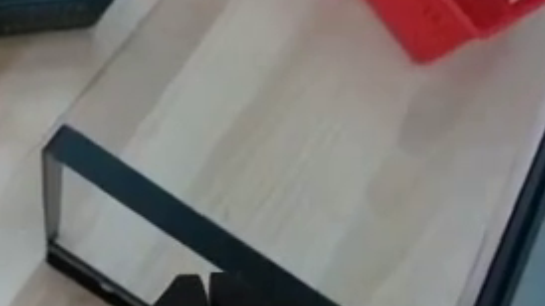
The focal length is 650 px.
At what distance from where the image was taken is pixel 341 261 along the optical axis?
1.180ft

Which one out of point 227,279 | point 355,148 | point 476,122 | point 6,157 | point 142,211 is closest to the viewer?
point 227,279

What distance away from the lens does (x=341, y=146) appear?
0.39 meters

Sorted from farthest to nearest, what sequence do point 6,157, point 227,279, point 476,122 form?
point 476,122
point 6,157
point 227,279

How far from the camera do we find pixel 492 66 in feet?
1.51

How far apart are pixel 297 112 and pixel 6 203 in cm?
17.6

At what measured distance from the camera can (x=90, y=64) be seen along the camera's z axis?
398 mm

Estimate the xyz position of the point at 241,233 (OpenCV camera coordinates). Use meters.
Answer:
(-0.017, 0.043, 0.344)

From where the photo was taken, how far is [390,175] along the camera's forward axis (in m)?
0.39

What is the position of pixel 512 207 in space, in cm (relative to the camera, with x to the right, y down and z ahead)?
(15.2, 3.7, 45.6)

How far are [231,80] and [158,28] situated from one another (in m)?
0.08

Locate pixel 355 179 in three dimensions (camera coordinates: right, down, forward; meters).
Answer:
(0.045, 0.016, 0.384)

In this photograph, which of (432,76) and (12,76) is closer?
(12,76)

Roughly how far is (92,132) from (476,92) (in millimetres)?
246

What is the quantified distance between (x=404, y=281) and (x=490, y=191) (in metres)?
0.09

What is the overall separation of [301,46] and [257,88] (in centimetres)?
4.4

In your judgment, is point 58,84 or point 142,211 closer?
point 142,211

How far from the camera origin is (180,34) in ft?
1.41

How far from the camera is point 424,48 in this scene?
1.392ft

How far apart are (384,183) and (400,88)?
6.8 centimetres

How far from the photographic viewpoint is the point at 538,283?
1483 mm

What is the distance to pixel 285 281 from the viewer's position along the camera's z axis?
0.19 m

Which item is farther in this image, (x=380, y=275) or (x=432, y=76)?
(x=432, y=76)
